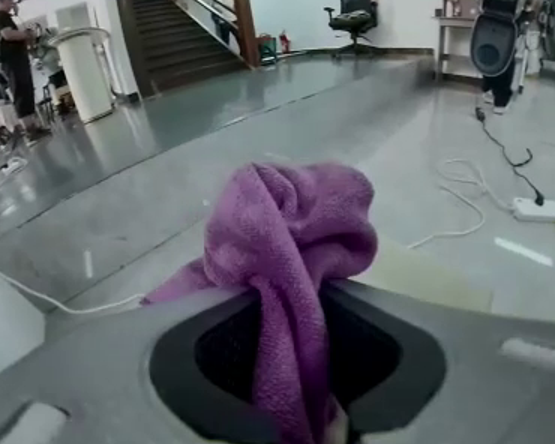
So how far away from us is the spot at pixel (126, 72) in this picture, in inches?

Around 64.5 in.

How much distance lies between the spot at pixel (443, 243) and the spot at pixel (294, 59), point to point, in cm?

Roughly 303.8 cm.

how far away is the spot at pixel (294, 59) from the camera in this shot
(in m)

I'd say 2.550 m.

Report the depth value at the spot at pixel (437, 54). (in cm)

I'd say 164.0 cm.

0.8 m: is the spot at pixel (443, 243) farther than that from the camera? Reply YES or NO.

NO

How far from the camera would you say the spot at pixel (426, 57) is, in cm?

That's 165.6 cm.

